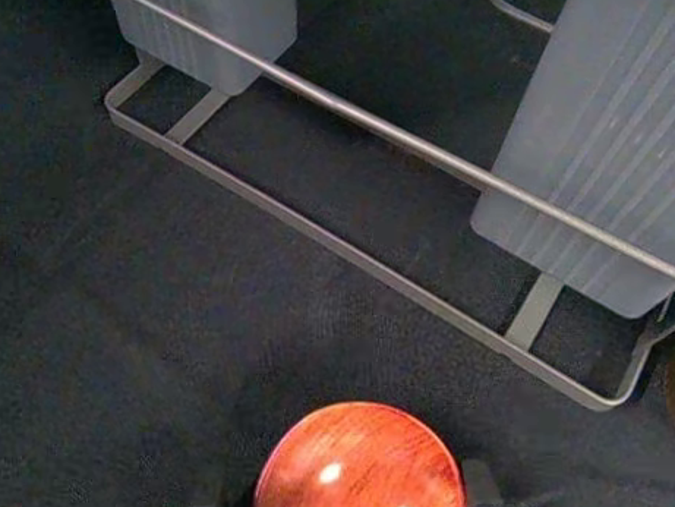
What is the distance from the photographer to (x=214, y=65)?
203mm

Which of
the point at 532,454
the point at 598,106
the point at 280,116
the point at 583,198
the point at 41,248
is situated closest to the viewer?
the point at 598,106

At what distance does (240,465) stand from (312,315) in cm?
5.9

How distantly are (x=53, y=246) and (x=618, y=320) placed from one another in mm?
222

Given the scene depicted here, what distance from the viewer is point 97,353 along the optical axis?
8.09 inches

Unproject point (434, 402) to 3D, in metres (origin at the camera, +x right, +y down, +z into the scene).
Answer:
(0.034, 0.053, 0.206)

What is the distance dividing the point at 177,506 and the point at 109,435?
34 millimetres

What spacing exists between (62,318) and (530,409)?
0.573 ft

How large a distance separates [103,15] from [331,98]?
18.4 cm

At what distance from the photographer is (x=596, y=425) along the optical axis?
8.10 inches

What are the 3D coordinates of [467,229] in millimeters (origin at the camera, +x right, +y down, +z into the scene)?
(53, -10, 241)

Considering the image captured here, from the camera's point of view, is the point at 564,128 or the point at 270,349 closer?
the point at 564,128

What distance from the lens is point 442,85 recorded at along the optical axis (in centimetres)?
28.9

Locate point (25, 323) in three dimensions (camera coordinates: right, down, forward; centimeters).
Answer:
(-11.7, 2.6, 20.9)

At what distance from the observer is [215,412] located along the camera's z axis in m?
0.199

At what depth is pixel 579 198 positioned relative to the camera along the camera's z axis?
0.153 m

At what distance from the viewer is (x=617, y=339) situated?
221mm

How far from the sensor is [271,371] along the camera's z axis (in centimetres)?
20.7

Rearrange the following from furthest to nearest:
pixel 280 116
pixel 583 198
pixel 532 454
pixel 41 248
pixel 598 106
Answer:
1. pixel 280 116
2. pixel 41 248
3. pixel 532 454
4. pixel 583 198
5. pixel 598 106

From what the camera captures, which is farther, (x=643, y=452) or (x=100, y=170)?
(x=100, y=170)

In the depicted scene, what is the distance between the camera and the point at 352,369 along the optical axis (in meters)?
0.209

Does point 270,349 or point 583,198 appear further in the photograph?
point 270,349

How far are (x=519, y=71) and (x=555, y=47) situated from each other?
7.13 inches
